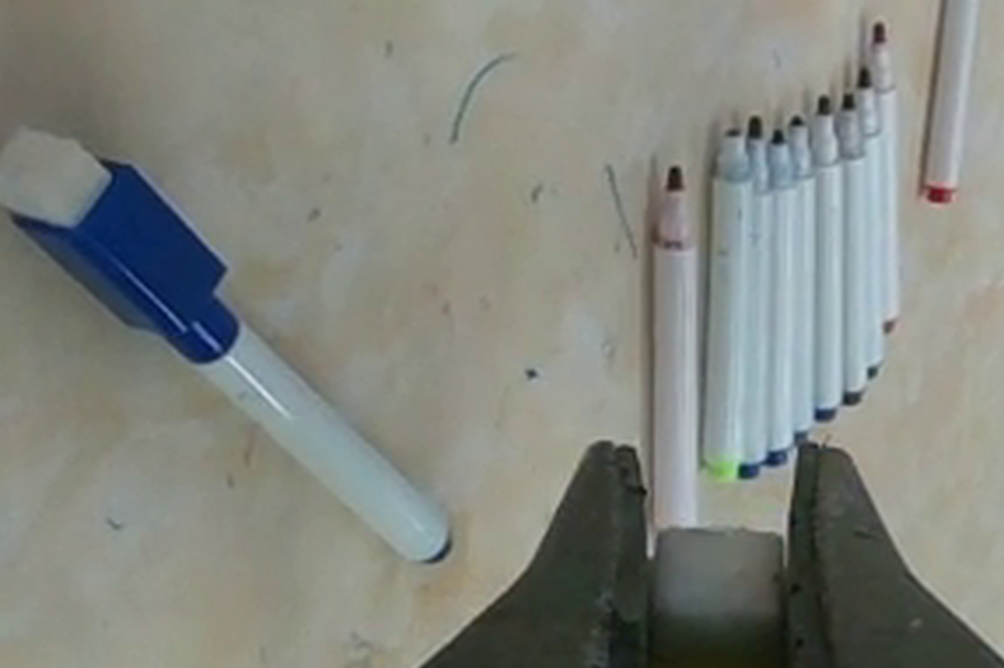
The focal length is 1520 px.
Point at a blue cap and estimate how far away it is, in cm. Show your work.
Location: (138, 260)
Endpoints: (102, 303), (183, 221)
Span in the image = √((183 - 102)² + (303 - 221)²) = 115 px
Physical span ≈ 1.4 cm
Distance from the camera = focal length × physical span / span in the image = 1520 × 1.4 / 115 = 18.5 cm
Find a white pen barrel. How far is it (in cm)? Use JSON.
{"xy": [250, 375], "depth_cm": 21.4}
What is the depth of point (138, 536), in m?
0.212
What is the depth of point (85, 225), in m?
0.179
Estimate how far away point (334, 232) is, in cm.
23.5
